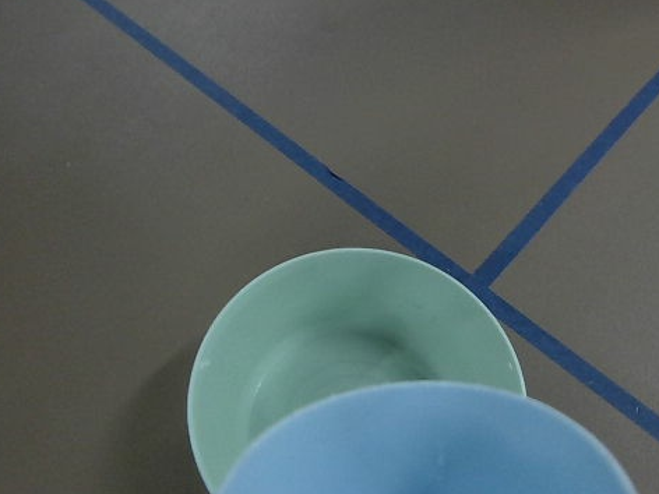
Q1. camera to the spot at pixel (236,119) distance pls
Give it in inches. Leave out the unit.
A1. 13.2

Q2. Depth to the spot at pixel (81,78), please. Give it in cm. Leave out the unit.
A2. 34.7

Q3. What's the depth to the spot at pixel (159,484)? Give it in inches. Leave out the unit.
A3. 9.9

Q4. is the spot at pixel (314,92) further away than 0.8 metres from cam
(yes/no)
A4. No

